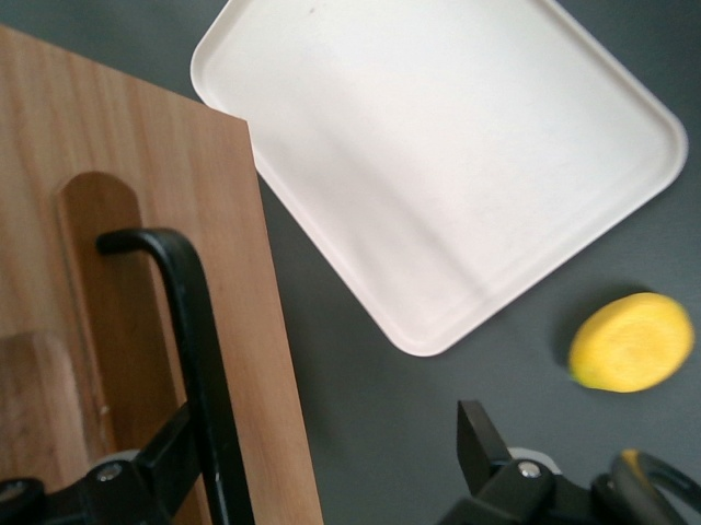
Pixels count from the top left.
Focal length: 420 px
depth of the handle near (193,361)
0.119 m
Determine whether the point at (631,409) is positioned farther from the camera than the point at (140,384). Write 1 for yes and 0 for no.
1
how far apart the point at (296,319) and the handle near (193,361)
0.315 m
